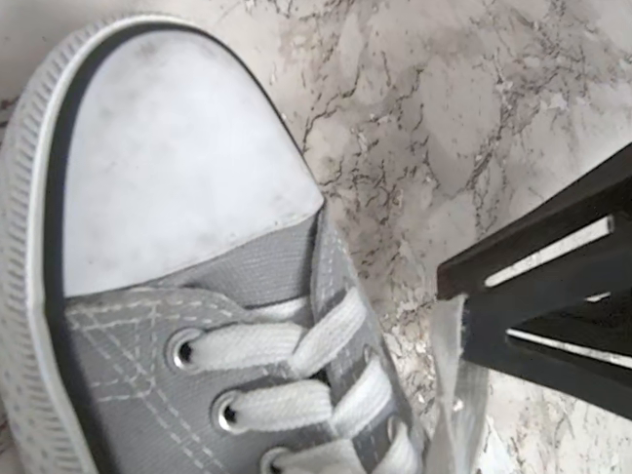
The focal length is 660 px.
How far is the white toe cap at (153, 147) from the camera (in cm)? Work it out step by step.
Real size ~ 4.5 cm
Edges: (113, 49), (200, 262)
Apparent size = sqrt((200 - 113)**2 + (262 - 49)**2) = 230 px
Depth = focal length * real size / apparent size = 660 * 4.5 / 230 = 12.9 cm
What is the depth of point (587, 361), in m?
0.18
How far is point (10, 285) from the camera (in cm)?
12.7
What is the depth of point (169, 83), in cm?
14.0
